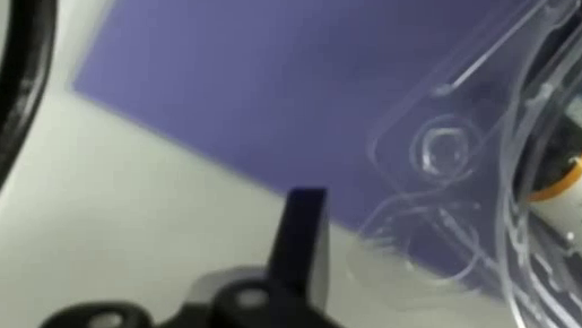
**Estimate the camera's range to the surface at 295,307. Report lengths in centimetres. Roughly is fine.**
12 centimetres.

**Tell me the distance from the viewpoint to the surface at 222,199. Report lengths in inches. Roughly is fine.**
That's 9 inches.

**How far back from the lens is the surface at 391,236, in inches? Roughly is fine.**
About 9 inches from the camera.

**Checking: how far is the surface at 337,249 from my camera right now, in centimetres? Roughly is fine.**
I'd estimate 24 centimetres.

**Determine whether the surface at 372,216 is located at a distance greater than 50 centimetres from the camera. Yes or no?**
No

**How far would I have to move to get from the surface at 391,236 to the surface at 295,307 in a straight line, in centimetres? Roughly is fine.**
Best guess: 13 centimetres.

